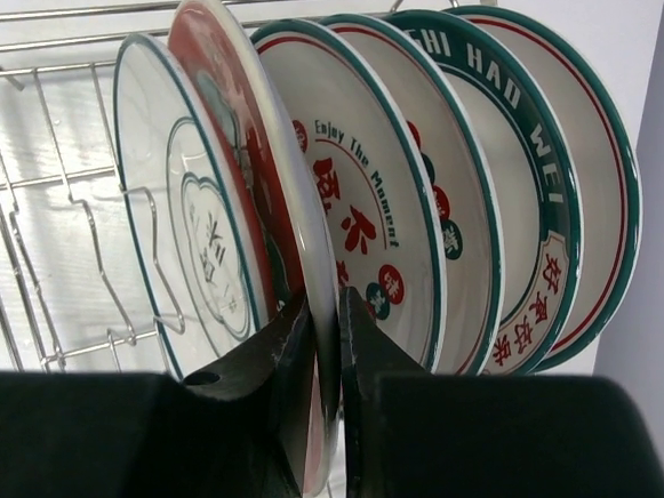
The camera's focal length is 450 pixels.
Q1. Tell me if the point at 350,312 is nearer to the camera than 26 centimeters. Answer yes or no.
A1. Yes.

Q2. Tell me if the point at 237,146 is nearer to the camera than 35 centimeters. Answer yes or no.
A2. Yes.

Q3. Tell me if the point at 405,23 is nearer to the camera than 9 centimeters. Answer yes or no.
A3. No.

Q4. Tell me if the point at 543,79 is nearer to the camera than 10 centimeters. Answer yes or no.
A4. No.

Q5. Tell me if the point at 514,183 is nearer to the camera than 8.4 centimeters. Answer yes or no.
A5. No.

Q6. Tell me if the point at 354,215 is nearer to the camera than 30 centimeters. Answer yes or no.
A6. Yes.

